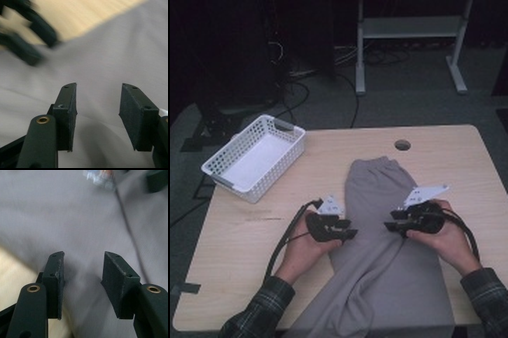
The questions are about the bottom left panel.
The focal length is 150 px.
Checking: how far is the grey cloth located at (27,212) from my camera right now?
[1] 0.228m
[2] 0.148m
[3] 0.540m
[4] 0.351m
[2] 0.148m
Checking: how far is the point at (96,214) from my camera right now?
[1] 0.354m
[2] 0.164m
[2] 0.164m
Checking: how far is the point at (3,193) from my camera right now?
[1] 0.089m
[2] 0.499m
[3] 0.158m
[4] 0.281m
[3] 0.158m
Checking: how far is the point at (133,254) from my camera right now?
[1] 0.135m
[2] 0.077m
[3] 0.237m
[1] 0.135m
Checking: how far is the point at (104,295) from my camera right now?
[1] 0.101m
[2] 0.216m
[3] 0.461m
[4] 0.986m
[1] 0.101m
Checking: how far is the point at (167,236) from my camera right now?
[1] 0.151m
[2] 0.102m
[1] 0.151m
